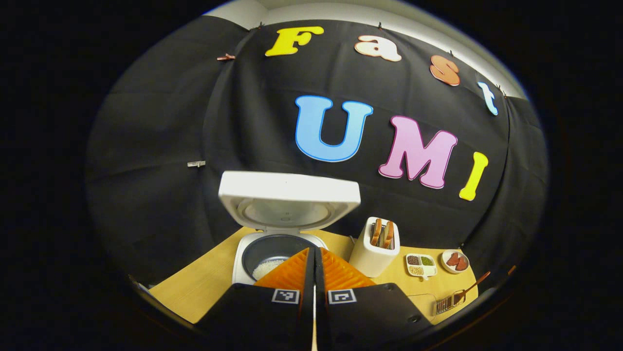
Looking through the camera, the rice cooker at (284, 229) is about 37cm away.
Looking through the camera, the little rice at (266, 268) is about 35cm away.
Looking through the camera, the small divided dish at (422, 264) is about 42cm away.
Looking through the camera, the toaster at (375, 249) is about 37cm away.
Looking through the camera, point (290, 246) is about 39cm away.
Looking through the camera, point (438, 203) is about 53cm away.
